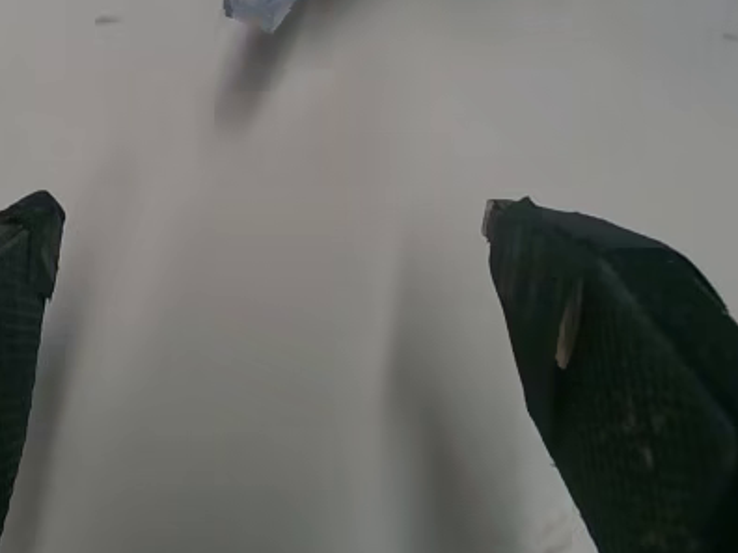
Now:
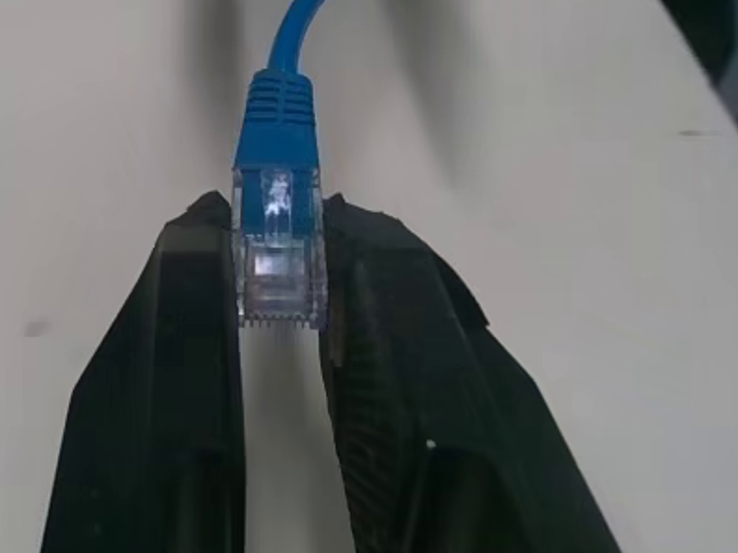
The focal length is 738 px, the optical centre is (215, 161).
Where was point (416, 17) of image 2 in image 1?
out of view
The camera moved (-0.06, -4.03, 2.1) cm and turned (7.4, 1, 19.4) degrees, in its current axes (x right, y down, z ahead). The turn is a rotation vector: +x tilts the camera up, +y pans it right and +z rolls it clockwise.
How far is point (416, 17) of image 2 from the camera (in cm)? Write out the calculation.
In image 1: out of view, so can't triangulate
Depth by eye ~ 21.3 cm
